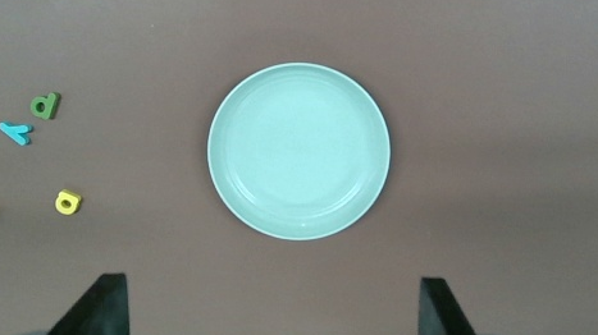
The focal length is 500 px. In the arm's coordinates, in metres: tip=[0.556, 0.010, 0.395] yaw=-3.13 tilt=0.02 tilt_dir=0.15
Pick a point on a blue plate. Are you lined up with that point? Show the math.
Blue plate: pixel (300, 138)
Where the gripper would land: (303, 120)
Offset right in the image: about -0.004 m
Offset up in the image: about -0.021 m
Image right, in the arm's axes = (cos(yaw), sin(yaw)) = (cos(-3.13), sin(-3.13)) = (-1.000, -0.012)
Image up, in the arm's axes = (-sin(yaw), cos(yaw)) = (0.012, -1.000)
Move = offset right * image right + offset up * image up = -0.004 * (-1.000, -0.012) + (-0.021) * (0.012, -1.000) = (0.004, 0.021) m
Target = tip + move = (0.556, 0.010) + (0.004, 0.021) = (0.560, 0.031) m
Length of the move = sqrt(0.004^2 + 0.021^2) = 0.021 m
Lined up (within 0.02 m)? 0.021 >= 0.02, so no
